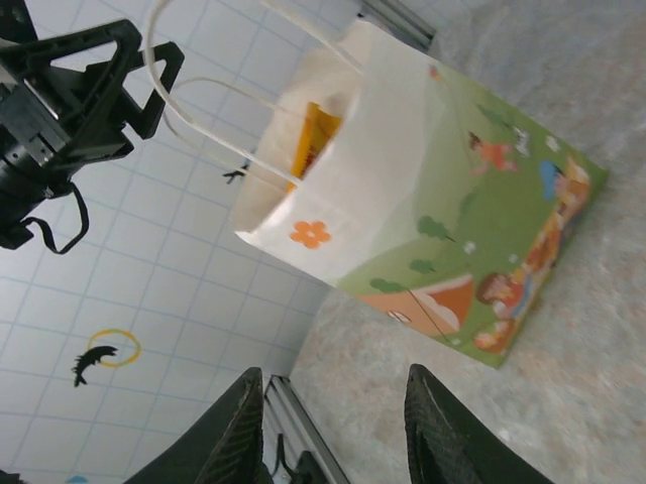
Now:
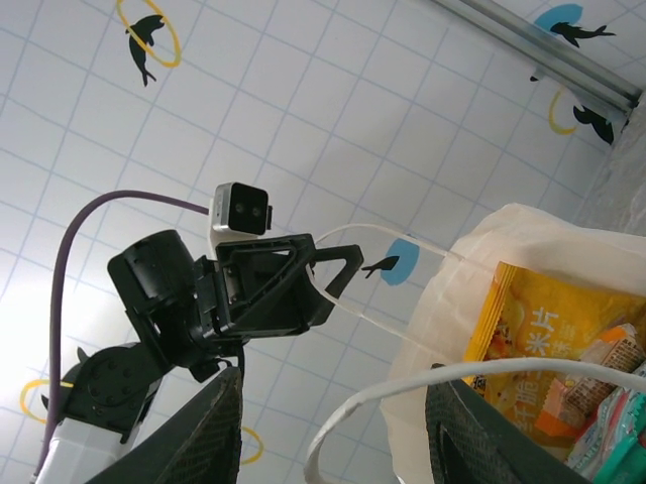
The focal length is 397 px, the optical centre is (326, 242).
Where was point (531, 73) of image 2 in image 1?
[358, 10]
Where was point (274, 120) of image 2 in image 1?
hidden
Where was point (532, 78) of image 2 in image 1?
[359, 14]
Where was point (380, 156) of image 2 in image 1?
[233, 72]
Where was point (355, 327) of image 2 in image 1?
[221, 228]
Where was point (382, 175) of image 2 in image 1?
[236, 90]
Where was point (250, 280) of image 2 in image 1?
moved
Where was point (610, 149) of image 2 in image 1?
hidden
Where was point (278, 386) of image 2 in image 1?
[150, 288]
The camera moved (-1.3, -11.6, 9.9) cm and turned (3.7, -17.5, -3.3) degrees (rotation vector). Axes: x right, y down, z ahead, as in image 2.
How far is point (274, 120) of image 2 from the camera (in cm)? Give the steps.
In image 1: hidden, so can't triangulate
Estimated depth ≈ 57.8 cm
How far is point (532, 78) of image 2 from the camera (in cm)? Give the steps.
In image 1: (359, 14)
Lens distortion: small
With the camera's turn undone = (359, 14) rotated by (-3.7, 17.5, 3.3) degrees = (498, 36)
Disparity in y = 36 - 78 = -42 px
Pixels from centre = 36 - 242 = -206 px
Depth = (focal length * move down - pixels from centre * move ahead) / disparity = (397 * (-11.6) - (-206) * 9.9) / (-42) = (-4605.2 - (-2039.4)) / (-42) = -2565.8 / (-42) = 61.1 cm
